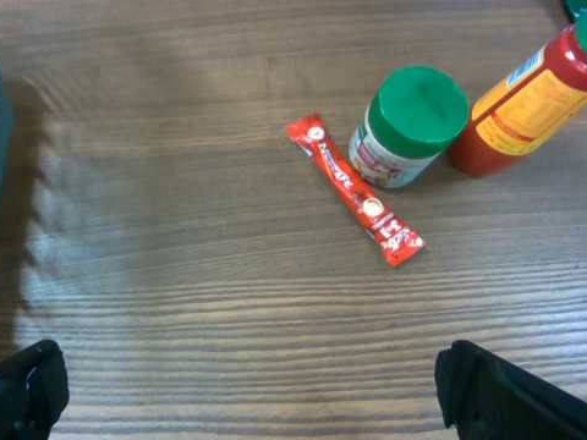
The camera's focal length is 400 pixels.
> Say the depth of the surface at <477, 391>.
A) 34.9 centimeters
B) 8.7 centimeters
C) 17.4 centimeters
B
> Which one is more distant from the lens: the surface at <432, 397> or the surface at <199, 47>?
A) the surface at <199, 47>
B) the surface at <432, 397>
A
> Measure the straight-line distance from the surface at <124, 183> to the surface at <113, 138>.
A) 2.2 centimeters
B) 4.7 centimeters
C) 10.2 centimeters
B
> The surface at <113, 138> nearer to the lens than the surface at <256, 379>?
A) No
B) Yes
A
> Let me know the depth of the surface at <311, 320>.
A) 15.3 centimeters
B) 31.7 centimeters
B
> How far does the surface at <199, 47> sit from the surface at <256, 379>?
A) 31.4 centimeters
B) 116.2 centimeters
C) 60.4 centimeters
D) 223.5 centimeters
A
